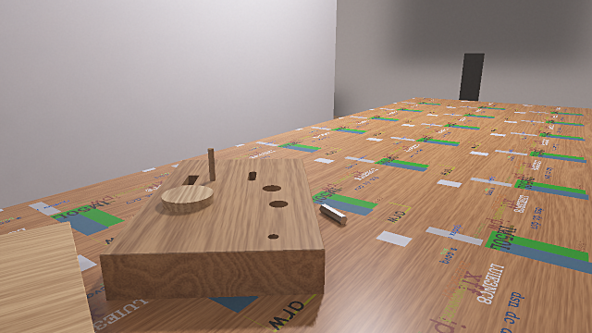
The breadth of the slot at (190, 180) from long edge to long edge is 1 cm.
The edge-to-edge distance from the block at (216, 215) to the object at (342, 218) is 1 cm.
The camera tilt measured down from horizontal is 16°.
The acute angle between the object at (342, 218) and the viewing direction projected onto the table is 30°.
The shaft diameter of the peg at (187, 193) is 4 cm.
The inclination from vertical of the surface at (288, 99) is 0°.
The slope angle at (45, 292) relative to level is 0°.
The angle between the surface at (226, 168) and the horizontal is 0°.
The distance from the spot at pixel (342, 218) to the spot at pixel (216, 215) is 11 cm.
